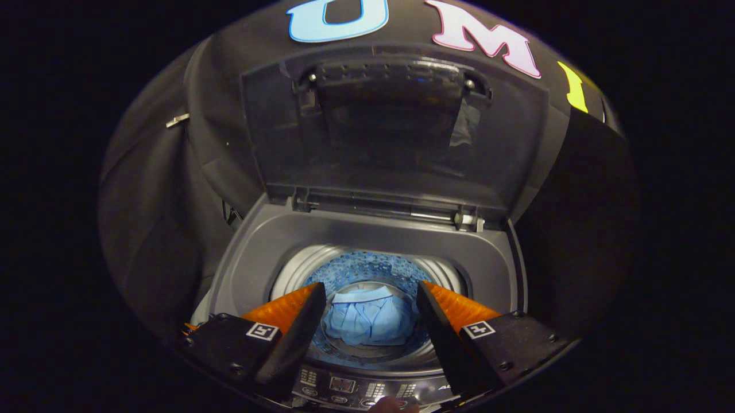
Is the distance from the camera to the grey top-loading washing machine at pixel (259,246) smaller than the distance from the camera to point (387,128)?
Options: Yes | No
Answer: No
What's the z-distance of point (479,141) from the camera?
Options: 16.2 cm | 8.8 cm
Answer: 16.2 cm
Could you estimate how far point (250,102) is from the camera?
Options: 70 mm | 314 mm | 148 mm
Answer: 148 mm
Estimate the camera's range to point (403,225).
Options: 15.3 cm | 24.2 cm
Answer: 24.2 cm
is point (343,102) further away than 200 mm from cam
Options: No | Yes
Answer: No
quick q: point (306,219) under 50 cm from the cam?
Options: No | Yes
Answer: Yes
